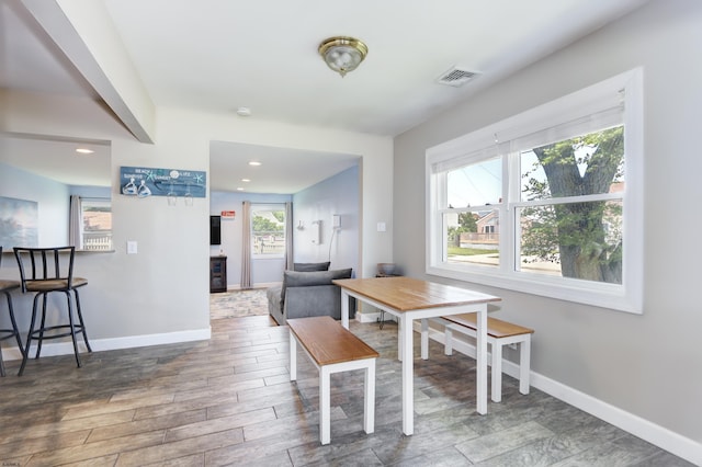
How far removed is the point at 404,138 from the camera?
167 inches

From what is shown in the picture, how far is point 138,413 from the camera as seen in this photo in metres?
2.13

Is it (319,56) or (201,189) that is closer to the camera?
(319,56)

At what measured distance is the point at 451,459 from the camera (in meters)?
1.71

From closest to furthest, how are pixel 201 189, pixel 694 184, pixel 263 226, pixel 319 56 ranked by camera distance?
pixel 694 184, pixel 319 56, pixel 201 189, pixel 263 226

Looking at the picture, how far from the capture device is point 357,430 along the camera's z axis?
1.96 metres

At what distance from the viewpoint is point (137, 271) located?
11.0 feet

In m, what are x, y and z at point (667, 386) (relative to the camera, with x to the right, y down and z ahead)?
(1.74, 0.84, 1.78)

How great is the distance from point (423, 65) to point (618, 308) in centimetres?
216

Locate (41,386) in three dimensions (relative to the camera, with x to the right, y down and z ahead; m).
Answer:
(-2.38, 1.18, 2.49)

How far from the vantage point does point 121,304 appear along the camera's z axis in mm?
3293

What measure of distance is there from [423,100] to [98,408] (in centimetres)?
366

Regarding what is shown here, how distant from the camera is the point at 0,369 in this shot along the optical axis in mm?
2641

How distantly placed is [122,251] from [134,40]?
6.70 ft

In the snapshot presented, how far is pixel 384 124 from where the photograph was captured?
393cm

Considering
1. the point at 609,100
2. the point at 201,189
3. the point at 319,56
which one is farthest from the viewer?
the point at 201,189

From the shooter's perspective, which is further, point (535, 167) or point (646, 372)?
point (535, 167)

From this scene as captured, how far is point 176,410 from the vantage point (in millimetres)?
2172

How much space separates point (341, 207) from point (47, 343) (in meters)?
4.06

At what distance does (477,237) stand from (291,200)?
612 centimetres

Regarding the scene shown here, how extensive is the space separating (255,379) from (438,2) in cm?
293

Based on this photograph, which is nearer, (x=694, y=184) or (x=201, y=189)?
(x=694, y=184)

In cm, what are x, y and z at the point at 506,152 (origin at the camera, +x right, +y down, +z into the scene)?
(134, -70, 280)
